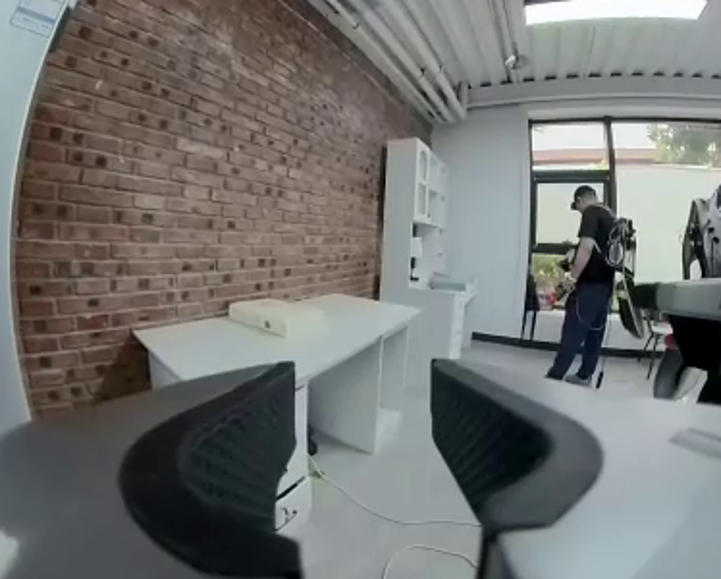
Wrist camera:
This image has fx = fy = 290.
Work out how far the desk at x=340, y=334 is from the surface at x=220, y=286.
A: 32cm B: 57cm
B

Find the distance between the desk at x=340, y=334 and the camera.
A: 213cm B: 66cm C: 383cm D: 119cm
D

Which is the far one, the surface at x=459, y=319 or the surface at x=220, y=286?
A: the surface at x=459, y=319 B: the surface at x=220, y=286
A

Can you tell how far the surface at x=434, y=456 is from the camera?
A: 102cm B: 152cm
B

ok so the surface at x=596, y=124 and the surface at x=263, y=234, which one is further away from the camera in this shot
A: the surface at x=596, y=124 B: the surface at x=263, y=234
A

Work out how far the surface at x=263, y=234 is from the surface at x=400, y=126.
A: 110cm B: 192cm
B

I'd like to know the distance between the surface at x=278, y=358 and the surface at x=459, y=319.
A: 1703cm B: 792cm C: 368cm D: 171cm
D

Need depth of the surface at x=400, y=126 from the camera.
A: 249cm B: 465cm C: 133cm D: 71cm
A

